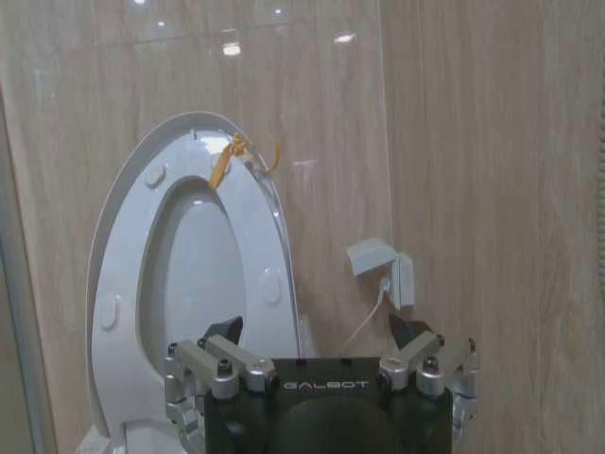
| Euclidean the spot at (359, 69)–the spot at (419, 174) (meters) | 0.308 |
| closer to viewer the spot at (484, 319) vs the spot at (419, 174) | spot at (484, 319) |
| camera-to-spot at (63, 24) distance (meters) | 0.829 |
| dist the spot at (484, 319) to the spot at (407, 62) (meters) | 0.488 |
